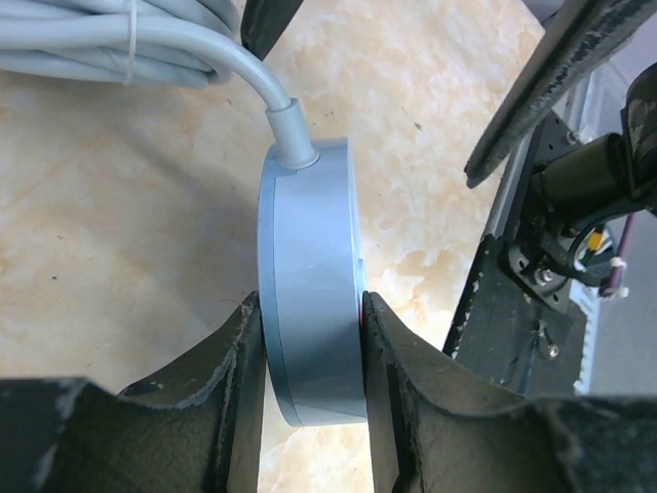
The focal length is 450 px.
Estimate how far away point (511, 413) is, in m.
0.043
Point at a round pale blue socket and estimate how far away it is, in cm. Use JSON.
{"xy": [310, 262], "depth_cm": 12.3}
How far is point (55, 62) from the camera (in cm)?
12.6
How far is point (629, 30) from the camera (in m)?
0.096
